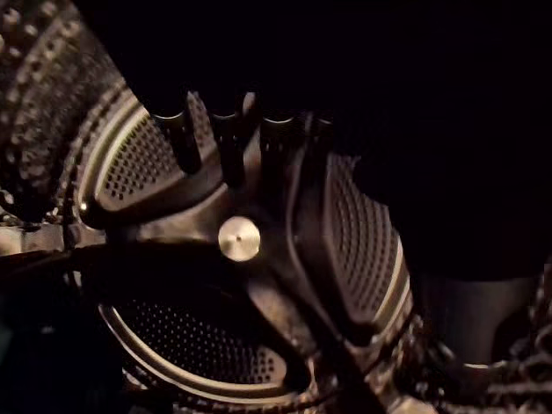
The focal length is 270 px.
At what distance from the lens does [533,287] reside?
4.30 inches

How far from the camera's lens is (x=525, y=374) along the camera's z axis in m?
0.126

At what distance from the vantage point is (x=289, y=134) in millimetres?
114

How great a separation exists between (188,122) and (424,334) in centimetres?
18.4

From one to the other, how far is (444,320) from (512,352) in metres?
0.039

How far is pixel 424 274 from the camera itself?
126 mm

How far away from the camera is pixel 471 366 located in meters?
0.146

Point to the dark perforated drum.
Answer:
[215,349]

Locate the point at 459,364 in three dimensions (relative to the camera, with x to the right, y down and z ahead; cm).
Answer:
(10.7, 9.2, 14.8)

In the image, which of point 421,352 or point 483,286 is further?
point 421,352

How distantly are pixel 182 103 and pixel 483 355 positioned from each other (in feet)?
0.634

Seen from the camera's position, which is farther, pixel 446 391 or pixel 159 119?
pixel 446 391

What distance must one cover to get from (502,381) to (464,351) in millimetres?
27

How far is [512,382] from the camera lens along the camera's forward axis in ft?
0.436

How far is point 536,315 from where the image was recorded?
11.4 centimetres

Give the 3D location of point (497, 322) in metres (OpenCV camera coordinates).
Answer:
(0.105, 0.055, 0.121)

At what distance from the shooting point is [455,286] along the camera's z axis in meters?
0.124
